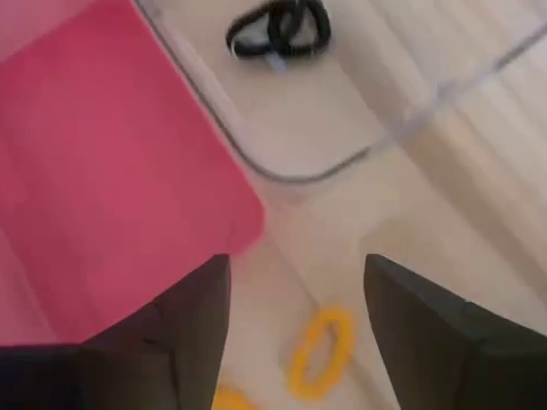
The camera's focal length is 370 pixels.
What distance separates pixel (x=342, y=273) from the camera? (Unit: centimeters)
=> Its depth is about 26.4 cm.
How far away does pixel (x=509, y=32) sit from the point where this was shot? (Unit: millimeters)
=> The depth is 282 mm.
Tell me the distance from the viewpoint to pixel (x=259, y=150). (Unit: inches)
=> Pixel (x=259, y=150) sits about 10.9 in away.
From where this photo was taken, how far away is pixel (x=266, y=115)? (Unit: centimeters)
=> I'd estimate 28.1 cm.
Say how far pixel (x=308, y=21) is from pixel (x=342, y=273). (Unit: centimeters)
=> 19.3 cm or so.
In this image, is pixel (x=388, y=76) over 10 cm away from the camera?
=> Yes.
